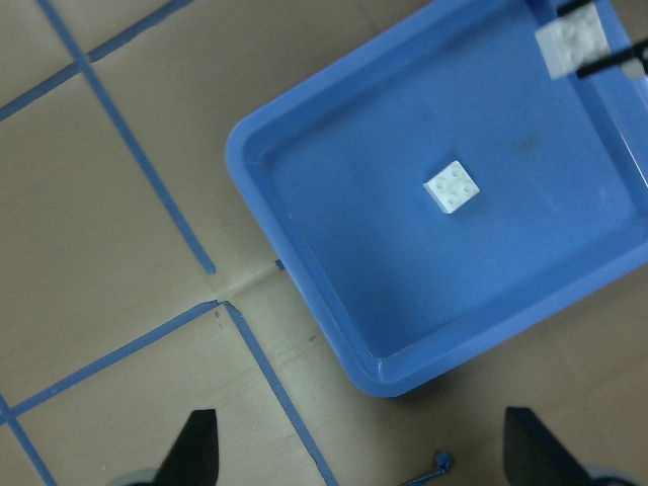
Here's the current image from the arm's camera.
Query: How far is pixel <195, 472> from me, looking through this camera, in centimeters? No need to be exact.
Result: Roughly 12cm
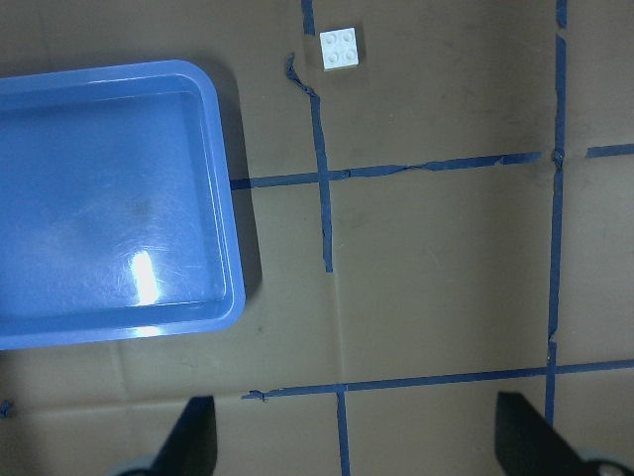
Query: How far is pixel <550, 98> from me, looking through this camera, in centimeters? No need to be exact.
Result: Roughly 45cm
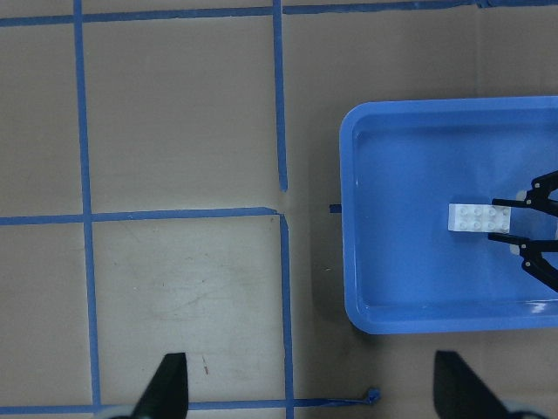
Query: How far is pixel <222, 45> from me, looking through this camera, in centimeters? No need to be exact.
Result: Roughly 49cm
